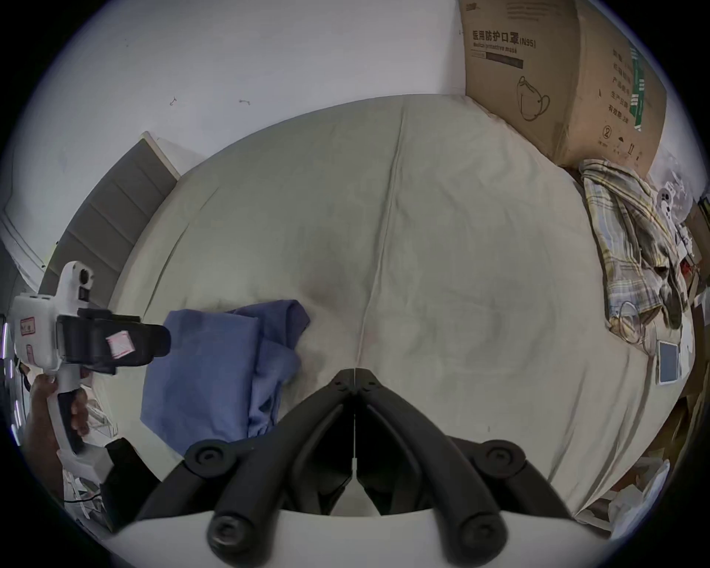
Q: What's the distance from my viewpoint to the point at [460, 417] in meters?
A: 0.144 m
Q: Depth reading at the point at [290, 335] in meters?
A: 0.207 m
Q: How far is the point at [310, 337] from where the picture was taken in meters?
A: 0.210 m
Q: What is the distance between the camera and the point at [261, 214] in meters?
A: 0.337 m
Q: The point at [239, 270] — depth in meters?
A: 0.282 m
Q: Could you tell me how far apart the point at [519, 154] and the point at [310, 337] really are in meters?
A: 0.522 m
